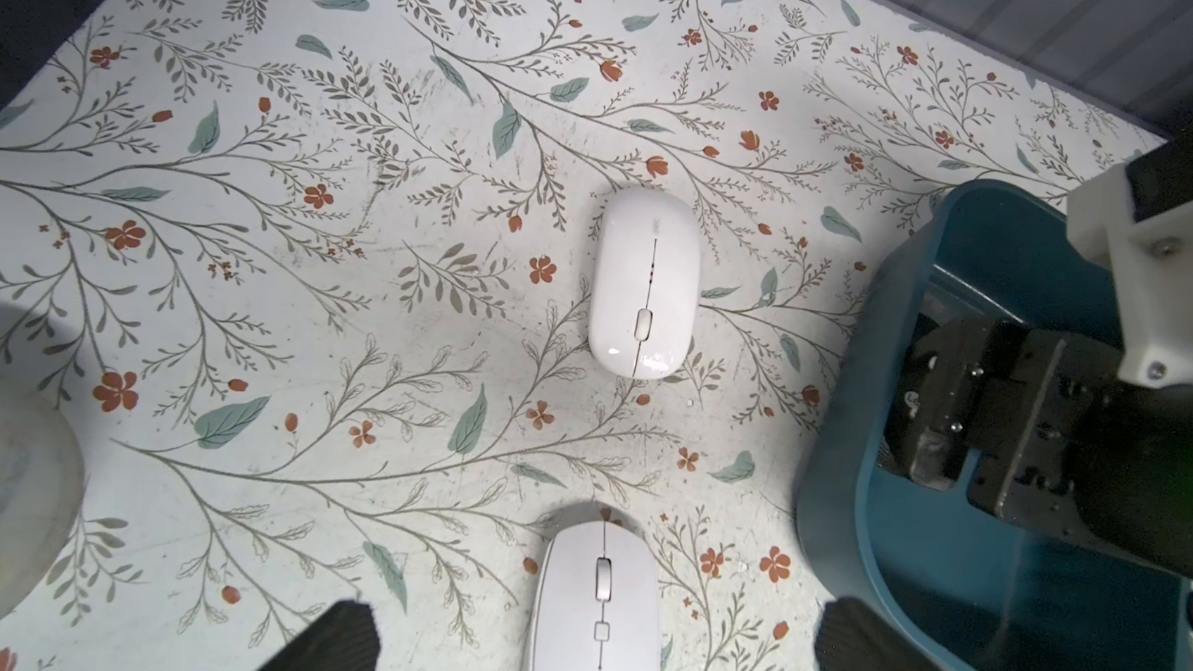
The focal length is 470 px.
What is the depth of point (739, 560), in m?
0.249
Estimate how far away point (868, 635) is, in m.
0.081
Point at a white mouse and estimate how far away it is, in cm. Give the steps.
Position in the image: (593, 649)
Edge pixels: (527, 645), (658, 657)
Apparent span = sqrt((658 - 527)^2 + (657 - 645)^2) = 132 px
Actual span: about 5.8 cm
Distance from the camera = focal length * actual span / apparent span = 470 * 5.8 / 132 = 20.7 cm
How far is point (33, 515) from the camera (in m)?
0.188
